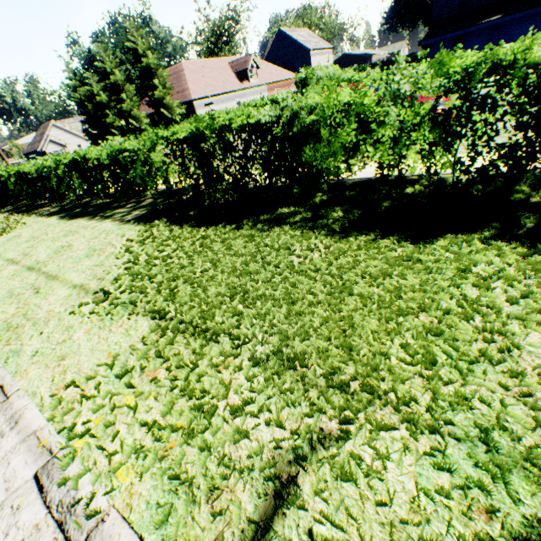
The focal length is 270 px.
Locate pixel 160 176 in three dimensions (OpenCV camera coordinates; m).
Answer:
(-3.03, -2.59, 7.43)

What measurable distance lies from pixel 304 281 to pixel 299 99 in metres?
3.21

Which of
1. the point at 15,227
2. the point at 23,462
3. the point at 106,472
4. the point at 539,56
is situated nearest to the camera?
the point at 106,472

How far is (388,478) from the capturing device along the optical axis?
5.03 feet

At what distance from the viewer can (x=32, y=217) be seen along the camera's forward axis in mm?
11125

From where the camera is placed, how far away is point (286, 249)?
12.9ft

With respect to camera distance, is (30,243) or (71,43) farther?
(71,43)

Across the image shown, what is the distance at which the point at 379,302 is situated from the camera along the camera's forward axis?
2607mm

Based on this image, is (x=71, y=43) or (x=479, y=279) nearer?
(x=479, y=279)

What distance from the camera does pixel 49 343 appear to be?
3.38 m

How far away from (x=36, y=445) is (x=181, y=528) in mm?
1553

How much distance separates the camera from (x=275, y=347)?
96.1 inches

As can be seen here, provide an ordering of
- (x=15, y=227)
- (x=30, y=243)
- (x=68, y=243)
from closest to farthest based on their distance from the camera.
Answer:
(x=68, y=243)
(x=30, y=243)
(x=15, y=227)

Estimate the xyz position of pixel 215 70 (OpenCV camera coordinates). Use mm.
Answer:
(-7200, -26398, 35719)

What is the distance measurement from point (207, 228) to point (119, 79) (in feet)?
119

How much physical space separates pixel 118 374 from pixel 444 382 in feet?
9.10

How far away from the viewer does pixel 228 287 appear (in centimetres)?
341

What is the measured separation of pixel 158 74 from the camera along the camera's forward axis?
27969 mm

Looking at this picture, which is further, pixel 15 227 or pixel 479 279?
pixel 15 227

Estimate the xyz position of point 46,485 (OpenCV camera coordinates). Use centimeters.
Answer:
(-160, 153, 193)

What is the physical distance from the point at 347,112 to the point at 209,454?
4705 mm

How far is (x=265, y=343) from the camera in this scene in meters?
2.53

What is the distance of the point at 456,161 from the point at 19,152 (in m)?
104
